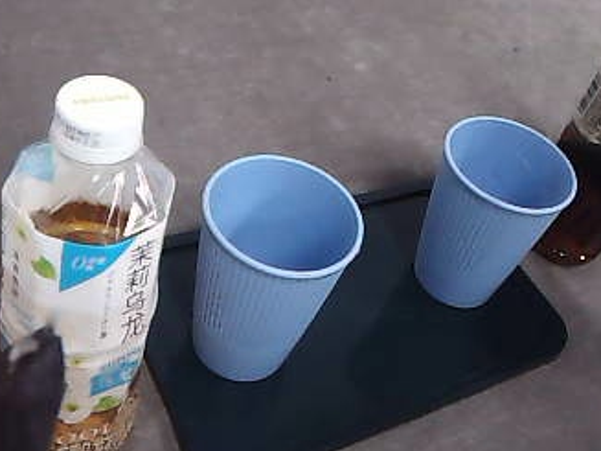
(1) Say the move that gets the fingers lined up with the tray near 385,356.
Solution: Just 2.7 cm to the right and 22.4 cm down.
(2) How far ahead, along the approach direction, is the tray from the gripper fingers?
Solution: That'd be 32.2 cm.
(3) How far across, left or right, is the bottle near 87,192 from the jaws?
Solution: Maybe 9.1 cm to the left.
(4) How far forward along the gripper's pointing direction does the bottle near 87,192 sit relative to the gripper's fingertips?
Solution: Approximately 17.0 cm.
